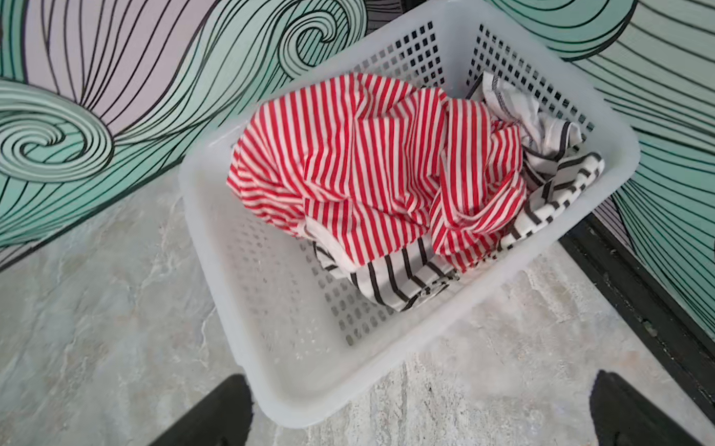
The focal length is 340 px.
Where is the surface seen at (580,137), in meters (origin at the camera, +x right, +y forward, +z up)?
(0.199, 0.275, 0.071)

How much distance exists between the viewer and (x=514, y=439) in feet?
0.954

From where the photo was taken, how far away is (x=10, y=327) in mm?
494

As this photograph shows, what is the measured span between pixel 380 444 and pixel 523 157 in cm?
28.4

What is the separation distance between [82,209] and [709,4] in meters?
0.687

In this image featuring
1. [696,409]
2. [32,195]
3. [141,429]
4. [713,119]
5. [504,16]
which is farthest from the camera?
[32,195]

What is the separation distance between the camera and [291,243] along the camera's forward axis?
40.5 centimetres

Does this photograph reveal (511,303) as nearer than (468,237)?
No

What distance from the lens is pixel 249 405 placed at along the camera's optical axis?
10.5 centimetres

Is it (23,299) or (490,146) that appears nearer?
(490,146)

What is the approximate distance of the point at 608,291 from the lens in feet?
1.019

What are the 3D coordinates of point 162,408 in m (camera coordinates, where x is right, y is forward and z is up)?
(-0.189, 0.400, -0.172)

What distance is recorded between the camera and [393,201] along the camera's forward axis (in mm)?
322

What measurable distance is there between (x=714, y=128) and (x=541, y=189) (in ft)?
0.405

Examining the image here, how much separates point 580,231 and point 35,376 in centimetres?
61.8

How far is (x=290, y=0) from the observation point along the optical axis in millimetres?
437

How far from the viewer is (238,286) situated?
12.00 inches

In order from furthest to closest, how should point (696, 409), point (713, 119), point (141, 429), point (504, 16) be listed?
point (141, 429)
point (504, 16)
point (696, 409)
point (713, 119)

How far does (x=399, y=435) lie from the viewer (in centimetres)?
32.2

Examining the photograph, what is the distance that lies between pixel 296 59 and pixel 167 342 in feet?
1.201

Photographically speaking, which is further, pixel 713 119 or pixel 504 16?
pixel 504 16

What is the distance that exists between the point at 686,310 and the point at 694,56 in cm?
25.2

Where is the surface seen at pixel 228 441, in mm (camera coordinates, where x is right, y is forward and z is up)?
(-30, 94, -49)
